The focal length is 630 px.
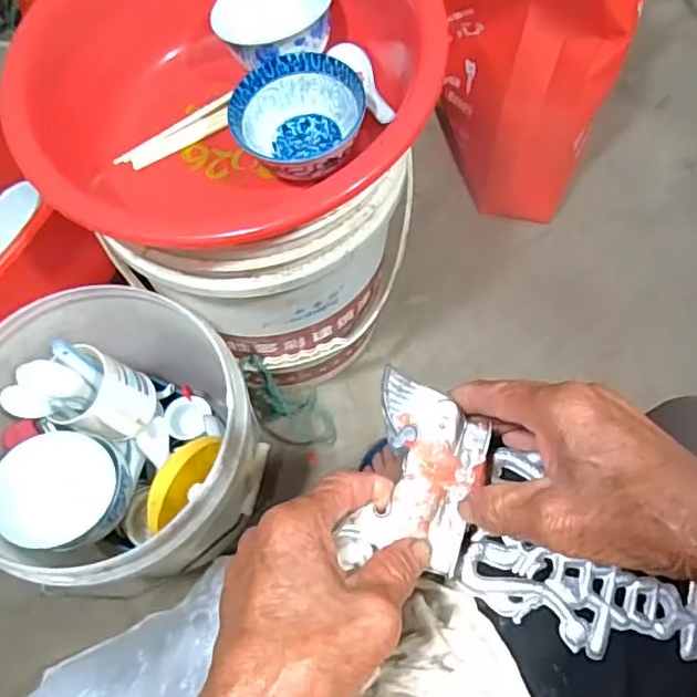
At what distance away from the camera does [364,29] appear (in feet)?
1.903

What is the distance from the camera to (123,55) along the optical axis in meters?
0.578

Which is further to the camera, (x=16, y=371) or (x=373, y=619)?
(x=16, y=371)

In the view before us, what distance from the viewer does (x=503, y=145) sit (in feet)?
2.804

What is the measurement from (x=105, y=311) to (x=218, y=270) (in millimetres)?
181

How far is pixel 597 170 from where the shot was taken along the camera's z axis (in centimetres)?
93.2

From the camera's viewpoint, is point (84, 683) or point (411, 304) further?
point (411, 304)

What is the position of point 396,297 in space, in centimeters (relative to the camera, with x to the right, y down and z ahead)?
(6.7, -7.1, 87.6)

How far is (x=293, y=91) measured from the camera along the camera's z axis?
0.555 m

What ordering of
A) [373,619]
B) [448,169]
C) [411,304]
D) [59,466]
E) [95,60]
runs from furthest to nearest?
[448,169], [411,304], [59,466], [95,60], [373,619]

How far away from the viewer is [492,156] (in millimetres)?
871

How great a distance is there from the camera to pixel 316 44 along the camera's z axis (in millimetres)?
553

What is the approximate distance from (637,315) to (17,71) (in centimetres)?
76.9

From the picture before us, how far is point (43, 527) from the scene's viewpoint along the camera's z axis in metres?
0.585

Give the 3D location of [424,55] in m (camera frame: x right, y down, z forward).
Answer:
(0.057, -0.221, 0.477)

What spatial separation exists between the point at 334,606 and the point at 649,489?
12.3 cm

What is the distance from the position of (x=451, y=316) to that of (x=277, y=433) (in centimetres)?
28.8

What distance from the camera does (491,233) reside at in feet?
3.027

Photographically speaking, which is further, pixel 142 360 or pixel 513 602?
pixel 142 360

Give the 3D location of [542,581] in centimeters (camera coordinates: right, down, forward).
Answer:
(9.5, 11.4, 30.8)

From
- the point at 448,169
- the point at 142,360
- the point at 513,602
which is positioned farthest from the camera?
the point at 448,169

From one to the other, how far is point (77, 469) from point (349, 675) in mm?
495

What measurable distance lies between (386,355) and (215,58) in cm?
40.8
